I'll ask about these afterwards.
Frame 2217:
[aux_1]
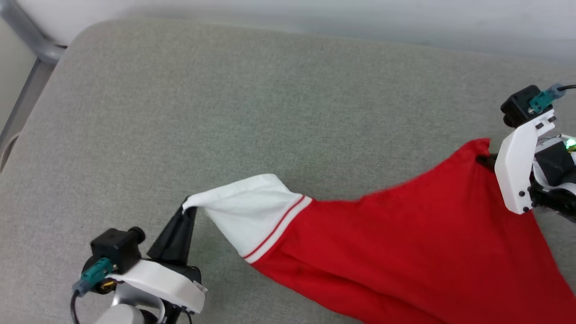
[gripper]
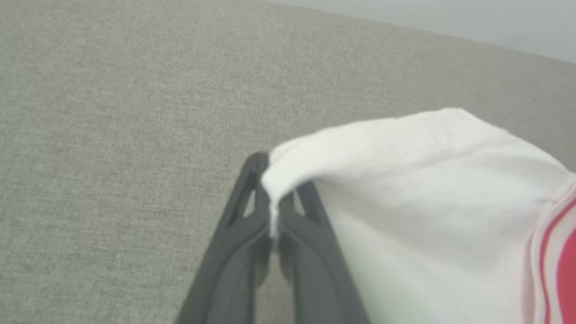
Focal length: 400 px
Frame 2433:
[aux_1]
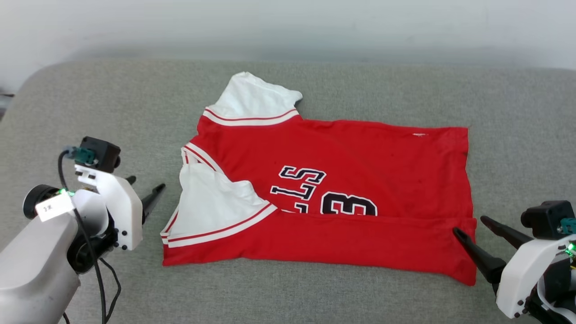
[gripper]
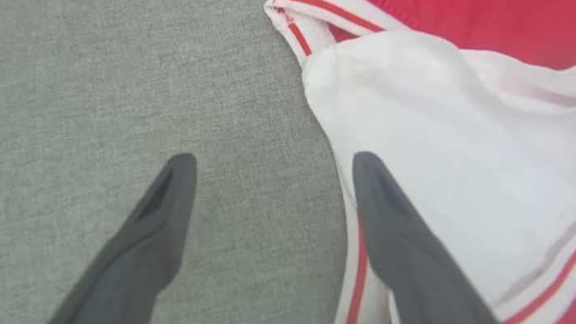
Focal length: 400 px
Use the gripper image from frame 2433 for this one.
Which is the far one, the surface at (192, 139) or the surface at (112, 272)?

the surface at (192, 139)

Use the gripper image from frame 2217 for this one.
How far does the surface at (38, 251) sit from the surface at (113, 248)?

That's roughly 3.2 centimeters.

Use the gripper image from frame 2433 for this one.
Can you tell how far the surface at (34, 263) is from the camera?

Somewhere near 16.5 centimeters.

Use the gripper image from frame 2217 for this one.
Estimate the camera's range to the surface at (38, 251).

Looks like 18.0 centimeters.

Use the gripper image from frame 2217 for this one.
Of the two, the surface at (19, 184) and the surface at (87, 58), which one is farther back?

I'd go with the surface at (87, 58).

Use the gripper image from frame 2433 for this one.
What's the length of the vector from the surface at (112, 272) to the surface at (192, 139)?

The distance is about 10.9 centimeters.

